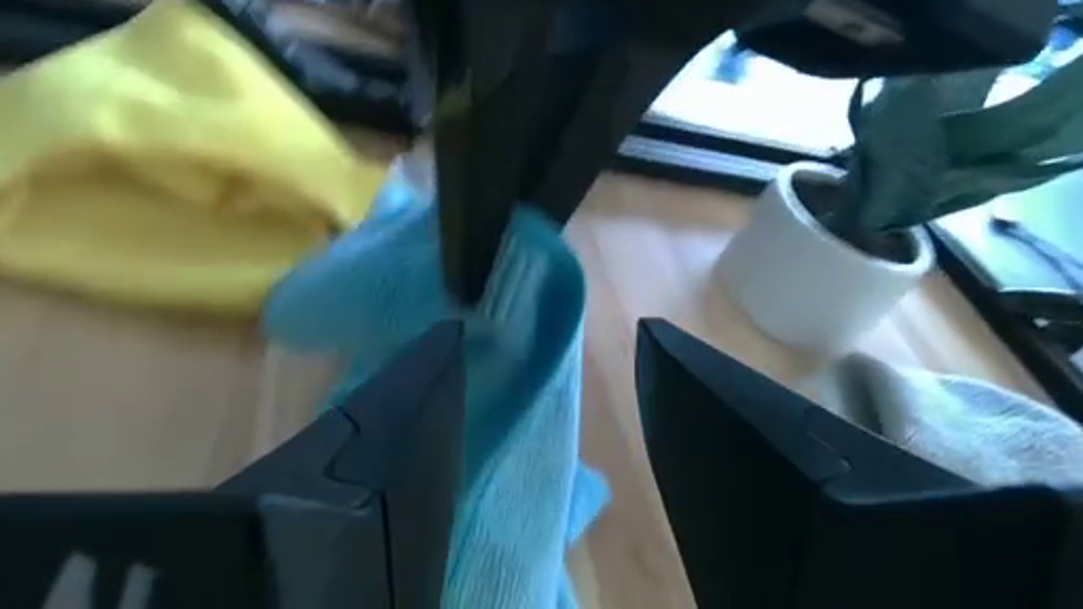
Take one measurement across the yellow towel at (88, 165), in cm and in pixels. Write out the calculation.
Physical span ~ 12.7 cm
Endpoints: (42, 59), (149, 303)
Apparent span = sqrt((149 - 42)**2 + (303 - 59)**2) = 266 px
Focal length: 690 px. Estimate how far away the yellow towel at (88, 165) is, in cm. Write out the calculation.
Depth = focal length * physical span / apparent span = 690 * 12.7 / 266 = 32.9 cm
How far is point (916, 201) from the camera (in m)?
0.36
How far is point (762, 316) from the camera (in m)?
0.41
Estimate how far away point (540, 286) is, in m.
0.15
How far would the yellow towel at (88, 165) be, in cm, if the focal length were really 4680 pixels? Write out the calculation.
Depth = focal length * physical span / apparent span = 4680 * 12.7 / 266 = 223.4 cm
